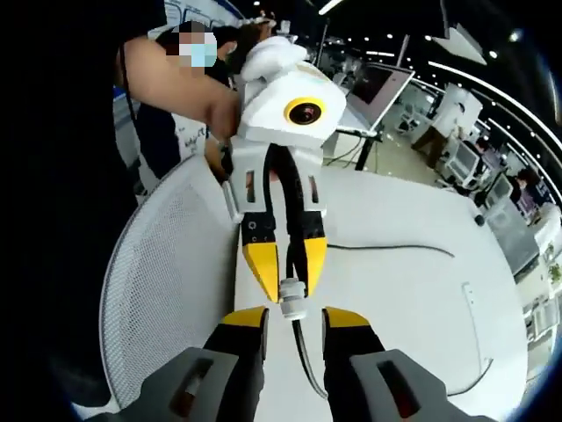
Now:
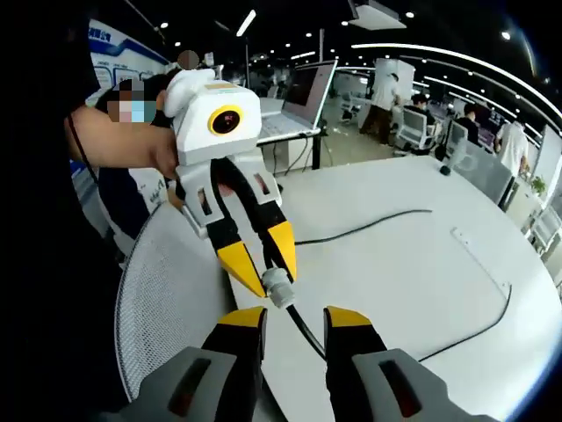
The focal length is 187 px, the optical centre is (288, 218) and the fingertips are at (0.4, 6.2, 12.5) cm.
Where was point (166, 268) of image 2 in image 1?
[179, 220]
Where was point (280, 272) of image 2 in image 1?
[299, 286]
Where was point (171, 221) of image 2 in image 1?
[201, 175]
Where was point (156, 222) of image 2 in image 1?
[185, 171]
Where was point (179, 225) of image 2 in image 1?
[207, 182]
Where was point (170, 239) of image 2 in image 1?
[194, 192]
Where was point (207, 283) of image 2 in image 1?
[214, 247]
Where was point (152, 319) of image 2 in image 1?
[147, 270]
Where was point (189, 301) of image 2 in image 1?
[190, 260]
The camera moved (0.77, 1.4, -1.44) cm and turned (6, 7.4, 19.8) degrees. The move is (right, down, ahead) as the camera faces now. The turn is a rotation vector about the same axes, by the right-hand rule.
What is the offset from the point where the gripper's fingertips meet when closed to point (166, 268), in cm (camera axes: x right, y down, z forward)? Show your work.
Same point in image 1: (179, 220)
Lens distortion: too large to triangulate
Estimated depth ~ 23.1 cm
Right of the camera ~ -18.4 cm
Down from the camera ~ 7.6 cm
Offset = (right, down, depth) - fingertips = (-18.4, 7.6, 23.1) - (0.4, 6.2, 12.5) = (-18.8, 1.4, 10.6) cm
Between the fingers? no
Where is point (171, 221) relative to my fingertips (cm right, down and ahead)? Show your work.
Same point in image 1: (201, 175)
Lens distortion: too large to triangulate
Estimated depth ~ 28.0 cm
Right of the camera ~ -20.3 cm
Down from the camera ~ 0.5 cm
Offset = (right, down, depth) - fingertips = (-20.3, 0.5, 28.0) - (0.4, 6.2, 12.5) = (-20.7, -5.7, 15.5) cm
Between the fingers? no
